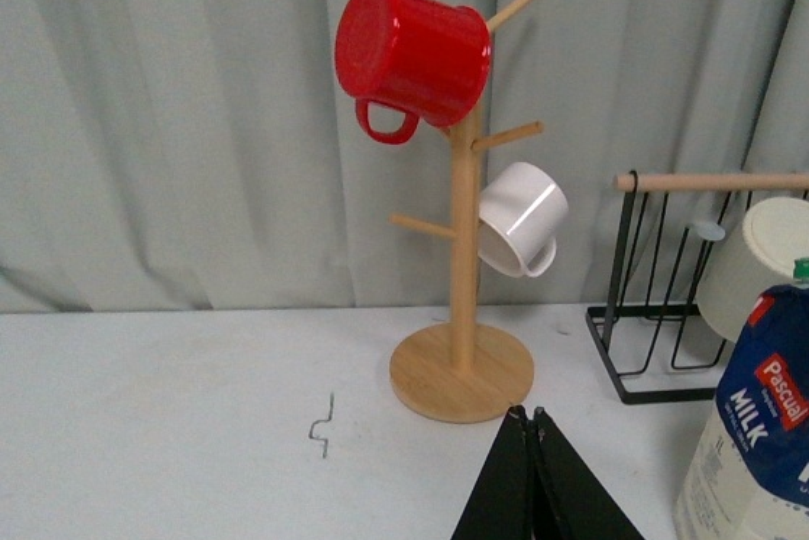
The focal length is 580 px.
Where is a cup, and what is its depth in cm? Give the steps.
Location: (523, 207)
Edge pixels: (504, 272), (534, 165)
Size in pixels = sqrt((534 - 504)^2 + (272 - 165)^2) = 111 px
True size: about 9.1 cm
Depth = focal length * true size / size in pixels = 580 * 9.1 / 111 = 47.5 cm
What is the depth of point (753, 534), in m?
0.292
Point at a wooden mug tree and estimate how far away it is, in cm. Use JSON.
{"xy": [458, 371], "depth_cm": 49.4}
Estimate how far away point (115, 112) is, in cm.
46.1
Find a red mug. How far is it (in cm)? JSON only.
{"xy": [413, 55], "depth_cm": 31.3}
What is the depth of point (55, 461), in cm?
42.3
